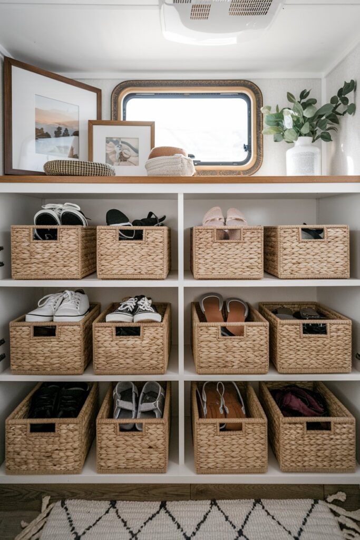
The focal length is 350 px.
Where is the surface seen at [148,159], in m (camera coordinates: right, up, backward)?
(-0.15, 0.55, -1.72)

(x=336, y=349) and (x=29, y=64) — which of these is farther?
(x=29, y=64)

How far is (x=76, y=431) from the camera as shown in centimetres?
155

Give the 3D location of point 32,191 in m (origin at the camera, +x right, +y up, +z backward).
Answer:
(-0.67, 0.36, -1.59)

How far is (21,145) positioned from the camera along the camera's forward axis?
1.84 metres

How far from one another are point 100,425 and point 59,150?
58.1 inches

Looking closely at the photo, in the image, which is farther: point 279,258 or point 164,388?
point 164,388

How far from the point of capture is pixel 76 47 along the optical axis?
1.79 metres

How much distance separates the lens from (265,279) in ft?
5.40

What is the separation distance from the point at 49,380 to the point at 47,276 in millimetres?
492

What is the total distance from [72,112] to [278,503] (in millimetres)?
2278

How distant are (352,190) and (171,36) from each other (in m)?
1.12

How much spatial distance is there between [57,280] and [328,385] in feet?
5.16

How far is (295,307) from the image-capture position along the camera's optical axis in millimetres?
2080

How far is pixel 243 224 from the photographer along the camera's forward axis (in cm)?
170

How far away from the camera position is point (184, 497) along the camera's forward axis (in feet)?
5.35

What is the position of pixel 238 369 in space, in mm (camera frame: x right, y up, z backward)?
(275, -467, -1640)

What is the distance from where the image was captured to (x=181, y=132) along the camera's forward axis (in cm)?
212

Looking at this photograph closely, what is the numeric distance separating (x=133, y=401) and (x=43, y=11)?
71.7 inches

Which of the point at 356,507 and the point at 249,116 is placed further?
the point at 249,116

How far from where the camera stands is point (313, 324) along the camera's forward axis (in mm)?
1654
